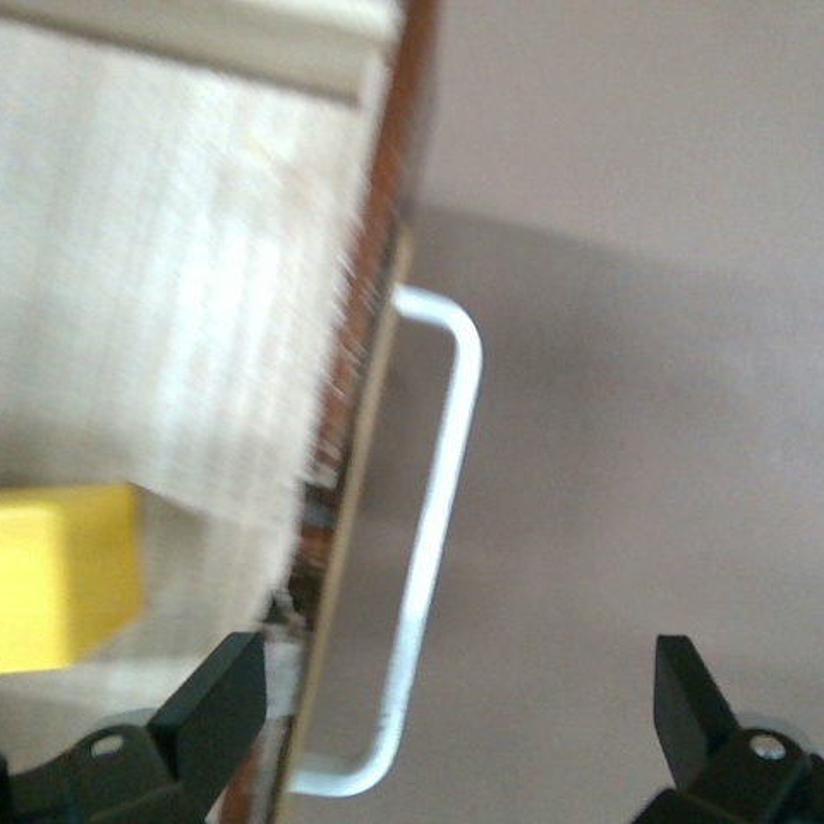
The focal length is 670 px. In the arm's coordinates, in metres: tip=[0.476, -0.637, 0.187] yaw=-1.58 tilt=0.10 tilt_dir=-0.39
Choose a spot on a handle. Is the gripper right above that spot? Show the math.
Handle: at (321, 773)
Spot straight below the gripper: (469, 537)
Error right in the picture ≈ -0.049 m
Error up in the picture ≈ -0.055 m
Picture right, in the arm's axes = (cos(yaw), sin(yaw)) = (cos(-1.58), sin(-1.58)) = (-0.009, -1.000)
Picture up, in the arm's axes = (-sin(yaw), cos(yaw)) = (1.000, -0.009)
Move = error right * picture right + error up * picture up = -0.049 * (-0.009, -1.000) + (-0.055) * (1.000, -0.009) = (-0.055, 0.049) m
New position = tip + move = (0.476, -0.637) + (-0.055, 0.049) = (0.421, -0.588) m
Length of the move = sqrt((-0.055)^2 + 0.049^2) = 0.074 m
Lined up (within 0.02 m)? 0.074 >= 0.02, so no
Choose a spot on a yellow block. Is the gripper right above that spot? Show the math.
Yellow block: at (43, 575)
Spot straight below the gripper: (469, 537)
Error right in the picture ≈ -0.117 m
Error up in the picture ≈ 0.021 m, after correcting for the viewing angle (in raw pixels, the point is below the landing spot)
Picture right, in the arm's axes = (cos(yaw), sin(yaw)) = (cos(-1.58), sin(-1.58)) = (-0.009, -1.000)
Picture up, in the arm's axes = (-sin(yaw), cos(yaw)) = (1.000, -0.009)
Move = error right * picture right + error up * picture up = -0.117 * (-0.009, -1.000) + 0.021 * (1.000, -0.009) = (0.022, 0.117) m
New position = tip + move = (0.476, -0.637) + (0.022, 0.117) = (0.498, -0.520) m
Length of the move = sqrt(0.022^2 + 0.117^2) = 0.119 m
Lined up (within 0.02 m)? 0.119 >= 0.02, so no
